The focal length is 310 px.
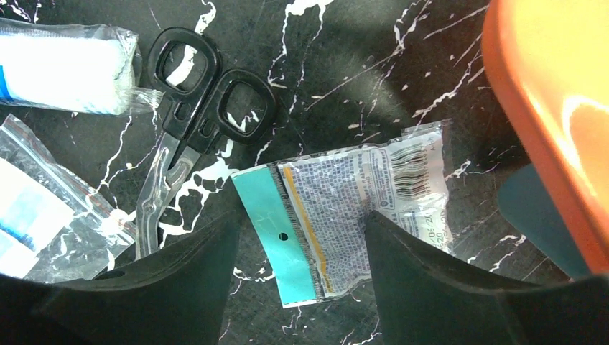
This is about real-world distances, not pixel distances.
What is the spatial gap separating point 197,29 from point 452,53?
111 mm

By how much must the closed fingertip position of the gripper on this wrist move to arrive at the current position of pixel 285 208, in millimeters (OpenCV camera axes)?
(-8, -3, 5)

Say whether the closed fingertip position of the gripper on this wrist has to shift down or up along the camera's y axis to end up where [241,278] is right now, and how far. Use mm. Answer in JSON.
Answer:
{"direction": "down", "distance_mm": 41}

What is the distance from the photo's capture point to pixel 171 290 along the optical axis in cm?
7.5

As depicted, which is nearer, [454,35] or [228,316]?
[454,35]

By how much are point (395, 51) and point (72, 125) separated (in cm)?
16.4

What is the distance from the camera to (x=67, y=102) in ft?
0.432

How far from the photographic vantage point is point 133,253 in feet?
0.599

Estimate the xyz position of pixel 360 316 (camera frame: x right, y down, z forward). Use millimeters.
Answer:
(32, 82, 180)

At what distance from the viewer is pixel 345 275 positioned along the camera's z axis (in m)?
0.163

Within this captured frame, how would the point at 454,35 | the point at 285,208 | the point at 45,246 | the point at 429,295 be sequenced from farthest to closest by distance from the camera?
the point at 45,246 → the point at 285,208 → the point at 454,35 → the point at 429,295

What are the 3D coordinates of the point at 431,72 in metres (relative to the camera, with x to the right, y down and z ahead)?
(0.054, -0.044, 0.133)

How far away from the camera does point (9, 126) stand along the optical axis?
162 millimetres

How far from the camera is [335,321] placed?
7.21 inches

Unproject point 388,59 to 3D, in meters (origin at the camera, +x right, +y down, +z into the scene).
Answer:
(0.036, -0.050, 0.133)

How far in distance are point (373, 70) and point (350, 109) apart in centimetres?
1.9

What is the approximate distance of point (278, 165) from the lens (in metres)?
0.148

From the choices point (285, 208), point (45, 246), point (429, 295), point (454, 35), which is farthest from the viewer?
point (45, 246)

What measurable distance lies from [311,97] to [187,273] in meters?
0.092

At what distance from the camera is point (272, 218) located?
0.158 m

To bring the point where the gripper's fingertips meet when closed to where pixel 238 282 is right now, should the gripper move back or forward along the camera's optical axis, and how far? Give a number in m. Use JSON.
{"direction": "forward", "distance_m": 0.032}

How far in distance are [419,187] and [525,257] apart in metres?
0.069

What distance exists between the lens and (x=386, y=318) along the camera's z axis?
0.364 feet

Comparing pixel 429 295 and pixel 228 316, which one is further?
pixel 228 316

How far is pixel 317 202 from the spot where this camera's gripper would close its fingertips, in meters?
0.010

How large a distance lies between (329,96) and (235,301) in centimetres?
13.2
